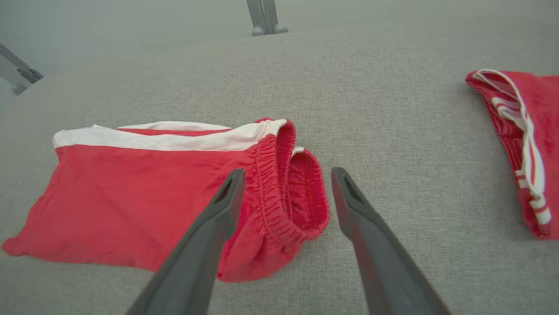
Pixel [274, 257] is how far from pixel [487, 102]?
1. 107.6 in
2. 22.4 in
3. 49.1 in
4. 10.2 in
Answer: 4. 10.2 in
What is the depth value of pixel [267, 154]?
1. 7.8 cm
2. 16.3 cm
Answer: 2. 16.3 cm
